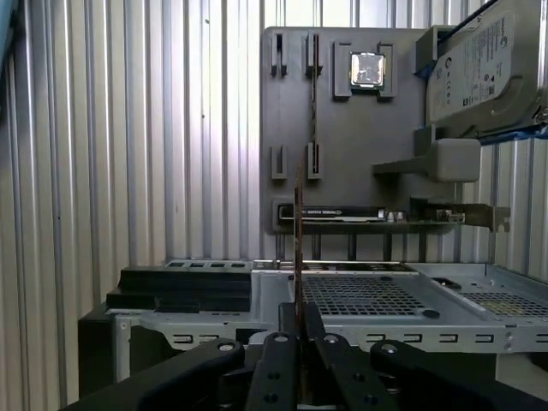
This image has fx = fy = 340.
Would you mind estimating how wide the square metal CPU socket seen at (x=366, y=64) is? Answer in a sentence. To grasp the square metal CPU socket seen at (x=366, y=64), the gripper must open about 3.4 centimetres.
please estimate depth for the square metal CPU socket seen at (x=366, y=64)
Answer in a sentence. The camera sees the square metal CPU socket seen at (x=366, y=64) at a depth of 33.6 centimetres.
